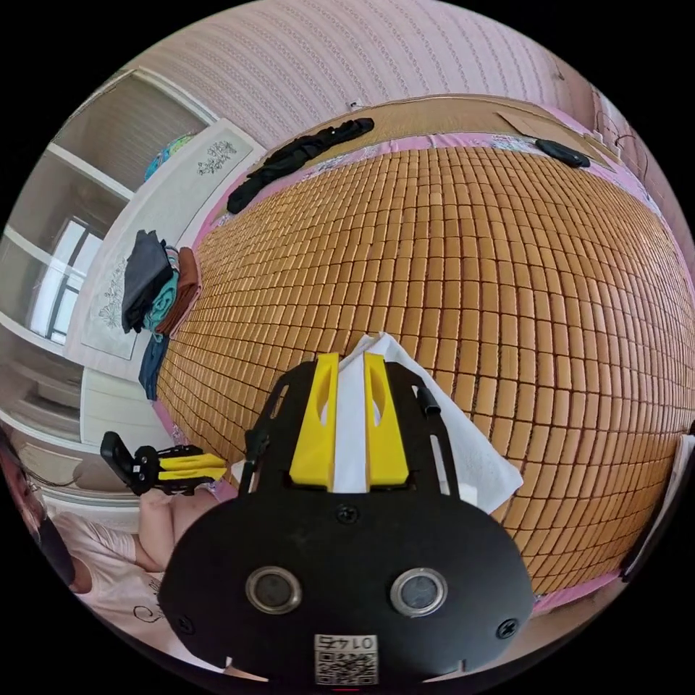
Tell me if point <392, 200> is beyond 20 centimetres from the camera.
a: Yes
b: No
a: Yes
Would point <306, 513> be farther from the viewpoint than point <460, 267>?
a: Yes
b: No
b: No
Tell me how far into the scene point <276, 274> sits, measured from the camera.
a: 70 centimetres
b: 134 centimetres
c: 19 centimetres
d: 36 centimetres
d: 36 centimetres
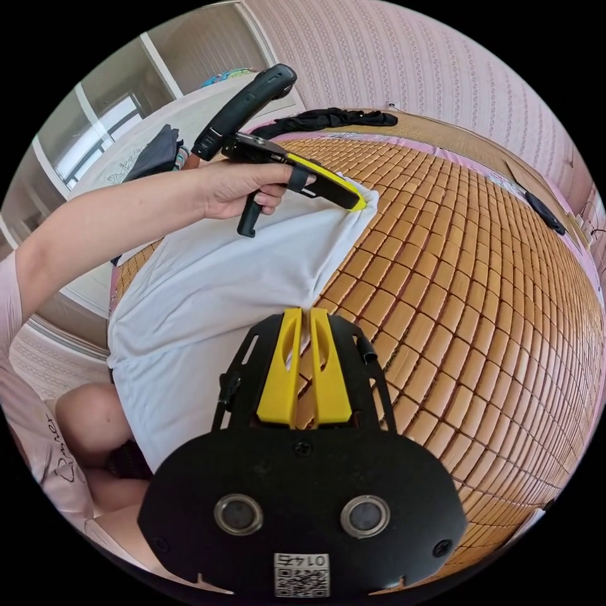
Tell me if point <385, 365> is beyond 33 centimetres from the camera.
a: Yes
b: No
b: No
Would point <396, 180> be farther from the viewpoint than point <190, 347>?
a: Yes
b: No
a: Yes
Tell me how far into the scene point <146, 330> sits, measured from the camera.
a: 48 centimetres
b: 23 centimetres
b: 23 centimetres
